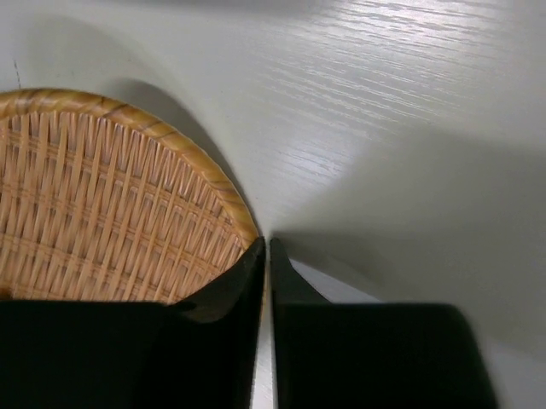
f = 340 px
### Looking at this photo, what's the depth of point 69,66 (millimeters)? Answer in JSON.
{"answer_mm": 181}

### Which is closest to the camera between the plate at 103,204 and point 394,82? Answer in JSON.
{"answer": "point 394,82"}

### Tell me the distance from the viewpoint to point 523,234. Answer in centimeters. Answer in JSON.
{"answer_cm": 9.3}

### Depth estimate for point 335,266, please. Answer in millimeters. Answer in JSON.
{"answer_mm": 136}

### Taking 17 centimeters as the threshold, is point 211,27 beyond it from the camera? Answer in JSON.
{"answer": false}

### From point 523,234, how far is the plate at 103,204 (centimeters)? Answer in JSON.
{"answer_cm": 16.9}

